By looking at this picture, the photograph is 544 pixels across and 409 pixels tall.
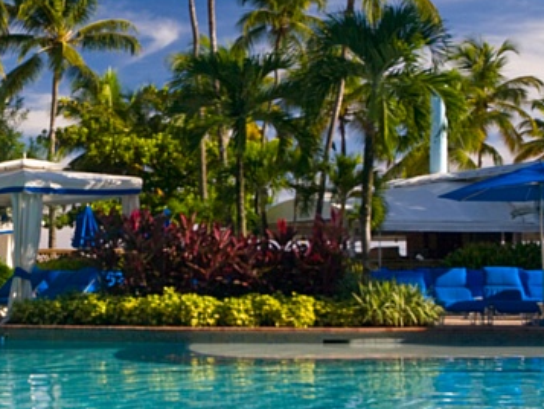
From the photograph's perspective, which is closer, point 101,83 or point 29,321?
point 29,321

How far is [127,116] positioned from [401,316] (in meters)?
22.7

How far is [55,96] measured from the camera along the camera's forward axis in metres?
33.7

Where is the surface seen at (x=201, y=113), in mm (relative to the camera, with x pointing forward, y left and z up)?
(17609, 1237, 1599)

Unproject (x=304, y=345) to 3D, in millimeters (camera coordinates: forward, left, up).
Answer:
(13069, -417, -1839)

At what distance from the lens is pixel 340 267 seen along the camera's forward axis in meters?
14.9

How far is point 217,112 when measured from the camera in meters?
16.9

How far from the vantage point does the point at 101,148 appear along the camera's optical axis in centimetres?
3095

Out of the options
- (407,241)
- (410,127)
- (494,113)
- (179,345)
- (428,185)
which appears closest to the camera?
(179,345)

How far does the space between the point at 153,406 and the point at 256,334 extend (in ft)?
16.9

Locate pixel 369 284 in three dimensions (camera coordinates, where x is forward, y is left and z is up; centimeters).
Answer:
(1421, -138, -113)

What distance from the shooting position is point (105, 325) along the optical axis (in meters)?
14.1

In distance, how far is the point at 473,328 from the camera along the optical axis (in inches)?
522

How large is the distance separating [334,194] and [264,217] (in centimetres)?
180

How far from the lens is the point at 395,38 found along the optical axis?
15.1 meters

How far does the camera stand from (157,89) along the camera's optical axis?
3729 centimetres

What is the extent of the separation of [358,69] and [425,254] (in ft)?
50.4

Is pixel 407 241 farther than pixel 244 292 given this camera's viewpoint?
Yes

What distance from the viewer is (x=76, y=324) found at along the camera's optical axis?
14.3m

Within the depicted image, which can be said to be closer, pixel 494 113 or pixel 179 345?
pixel 179 345

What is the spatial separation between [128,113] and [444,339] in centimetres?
2345

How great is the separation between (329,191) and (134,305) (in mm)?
9665

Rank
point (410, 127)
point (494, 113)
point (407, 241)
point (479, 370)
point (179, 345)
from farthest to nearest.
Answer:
point (494, 113), point (407, 241), point (410, 127), point (179, 345), point (479, 370)
